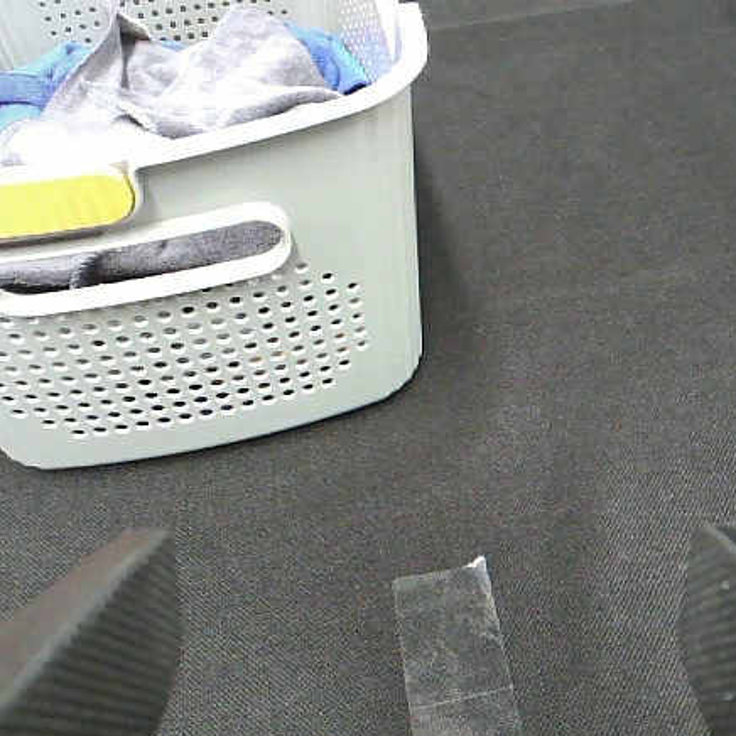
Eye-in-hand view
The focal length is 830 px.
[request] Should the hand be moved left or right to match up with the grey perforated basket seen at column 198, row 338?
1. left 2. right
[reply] 1. left
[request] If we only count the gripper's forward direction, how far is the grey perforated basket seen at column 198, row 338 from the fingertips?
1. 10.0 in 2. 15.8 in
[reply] 1. 10.0 in
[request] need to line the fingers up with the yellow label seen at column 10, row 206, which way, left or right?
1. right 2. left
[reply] 2. left
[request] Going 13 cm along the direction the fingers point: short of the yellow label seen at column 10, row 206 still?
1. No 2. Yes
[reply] 2. Yes
